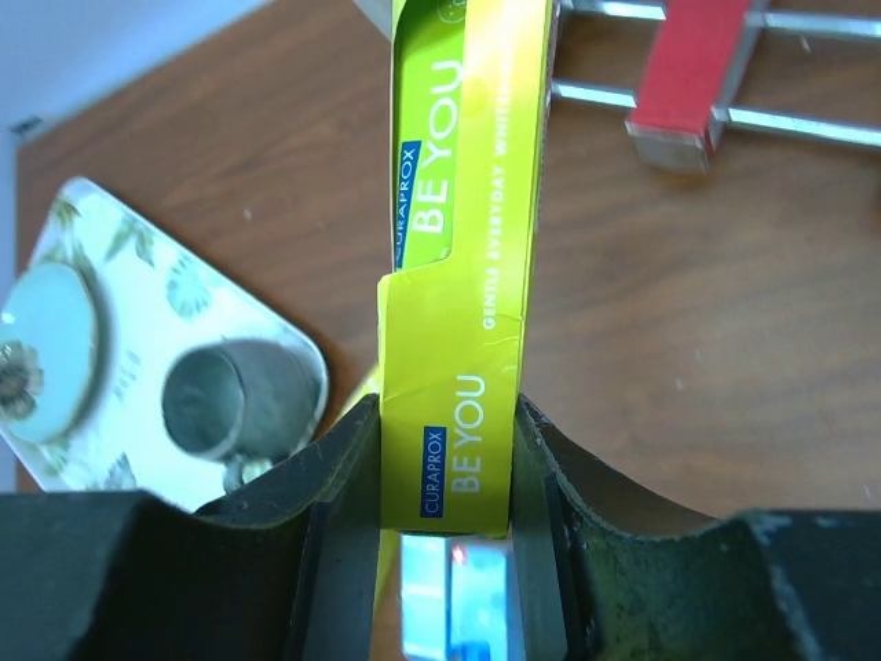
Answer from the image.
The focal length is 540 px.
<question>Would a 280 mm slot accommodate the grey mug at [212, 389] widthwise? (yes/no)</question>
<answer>yes</answer>
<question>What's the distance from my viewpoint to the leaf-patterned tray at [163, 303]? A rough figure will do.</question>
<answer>21 in</answer>
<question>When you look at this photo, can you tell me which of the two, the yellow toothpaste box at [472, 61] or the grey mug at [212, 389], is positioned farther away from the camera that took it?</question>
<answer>the grey mug</answer>
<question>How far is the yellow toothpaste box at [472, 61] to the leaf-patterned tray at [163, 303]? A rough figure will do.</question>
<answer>20 in</answer>
